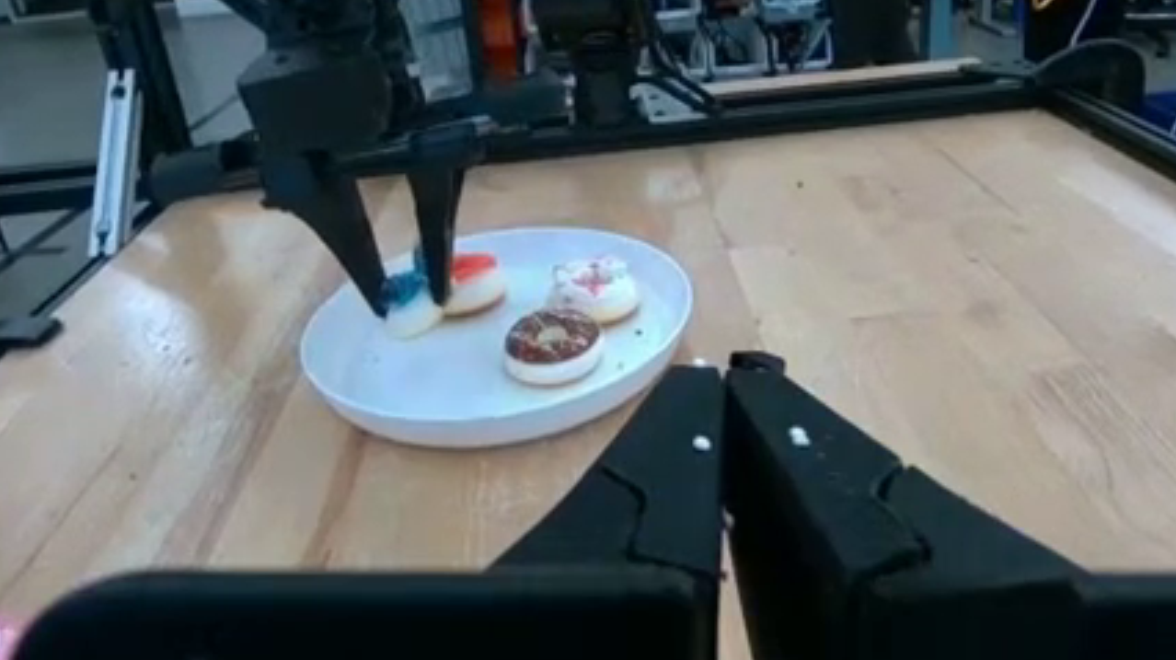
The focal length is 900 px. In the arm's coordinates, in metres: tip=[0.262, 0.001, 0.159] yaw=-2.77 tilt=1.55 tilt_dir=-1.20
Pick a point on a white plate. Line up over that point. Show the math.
White plate: at (420, 390)
Spot straight below the gripper: below the picture
Gap right in the picture ≈ -0.128 m
Gap up in the picture ≈ 0.270 m
Picture right, in the arm's axes = (cos(yaw), sin(yaw)) = (cos(-2.77), sin(-2.77)) = (-0.932, -0.363)
Picture up, in the arm's axes = (-sin(yaw), cos(yaw)) = (0.363, -0.932)
Move = gap right · picture right + gap up · picture up = -0.128 · (-0.932, -0.363) + 0.270 · (0.363, -0.932) = (0.217, -0.205) m
Goal = tip + move = (0.262, 0.001) + (0.217, -0.205) = (0.479, -0.204) m
Length of the move = √(0.217² + (-0.205)²) = 0.299 m
Lined up before moving (within 0.02 m)? 0.299 ≥ 0.02, so no
